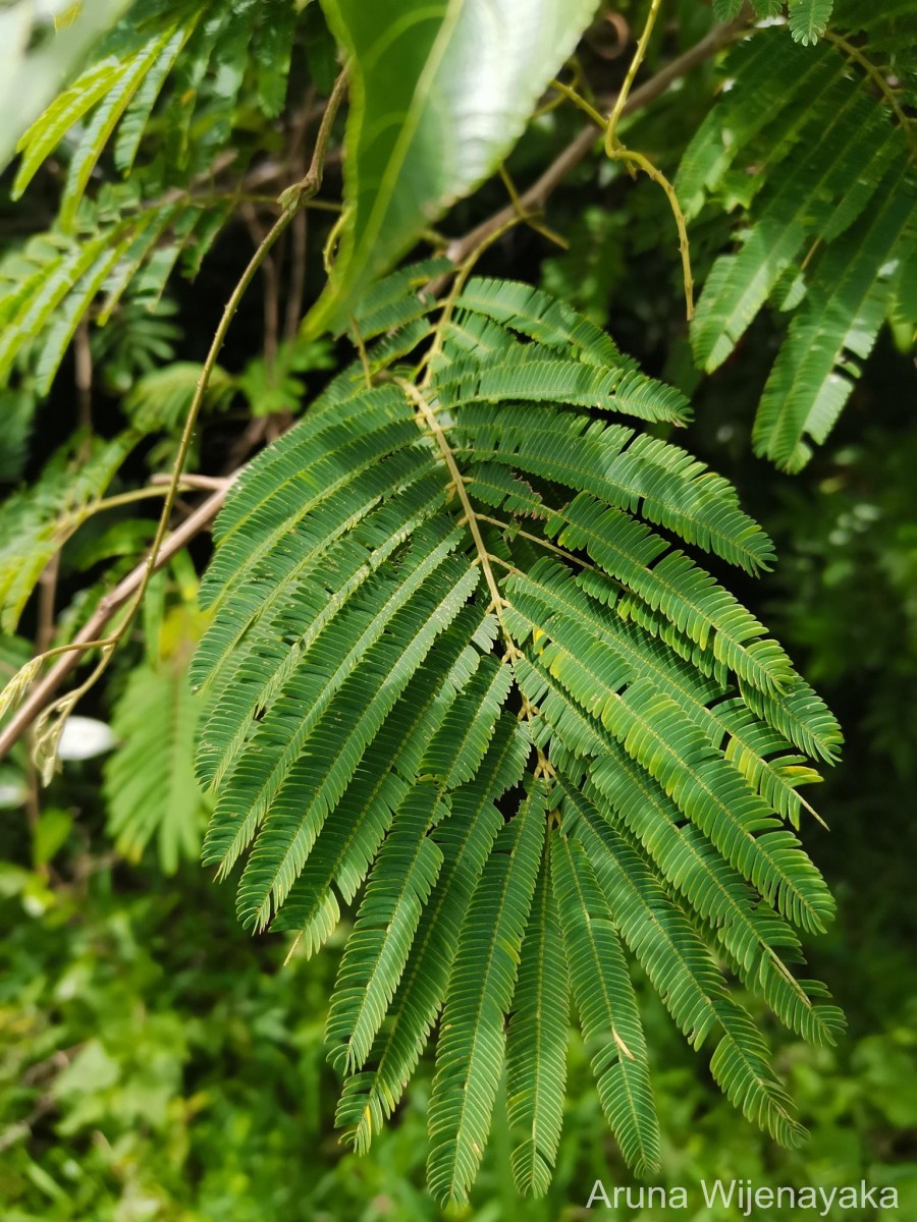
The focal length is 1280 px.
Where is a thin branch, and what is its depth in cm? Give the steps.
Pixel: (591, 136)
Endpoints: (451, 259), (747, 17)
Size in pixels = sqrt((747 - 451)^2 + (259 - 17)^2) = 382 px
Actual size ≈ 12.4 cm
Distance = focal length * actual size / size in pixels = 1280 * 12.4 / 382 = 41.5 cm
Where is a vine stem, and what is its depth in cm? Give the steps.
Pixel: (640, 158)
Endpoints: (649, 13), (693, 314)
Size in pixels = sqrt((693 - 649)^2 + (314 - 13)^2) = 304 px
Actual size ≈ 7.1 cm
Distance = focal length * actual size / size in pixels = 1280 * 7.1 / 304 = 29.9 cm
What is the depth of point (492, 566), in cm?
28.6
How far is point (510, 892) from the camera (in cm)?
26.5
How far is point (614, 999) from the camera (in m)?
0.262
